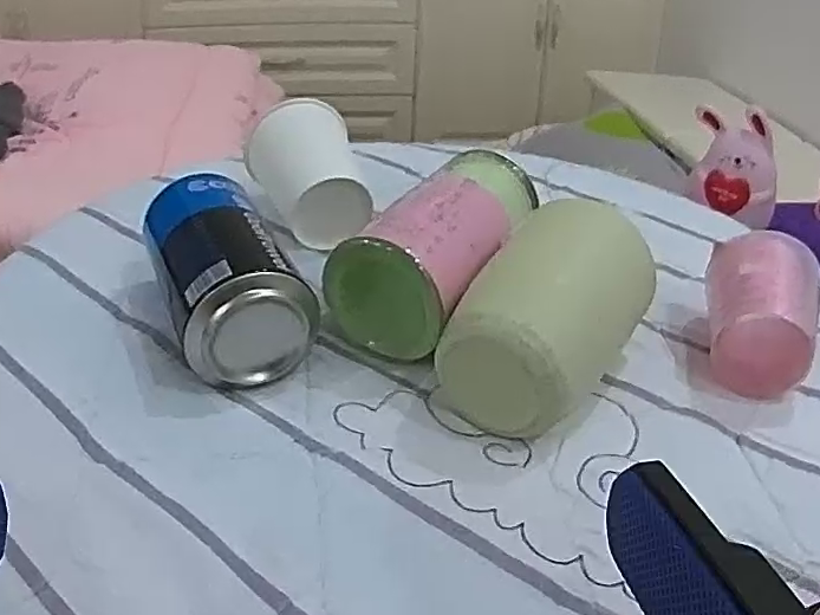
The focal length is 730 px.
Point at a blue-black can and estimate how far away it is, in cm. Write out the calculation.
Pixel: (242, 309)
Edges: (167, 298), (286, 258)
Size in the image = √((286 - 167)² + (298 - 258)²) = 126 px
Physical size ≈ 5.8 cm
Distance = focal length · physical size / size in the image = 730 · 5.8 / 126 = 33.6 cm
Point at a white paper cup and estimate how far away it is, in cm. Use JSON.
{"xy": [301, 160], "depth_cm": 43.9}
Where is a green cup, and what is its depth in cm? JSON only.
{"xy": [557, 304], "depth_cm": 28.7}
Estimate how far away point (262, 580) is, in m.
0.238
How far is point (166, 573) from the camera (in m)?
0.240
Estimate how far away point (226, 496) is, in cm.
27.5
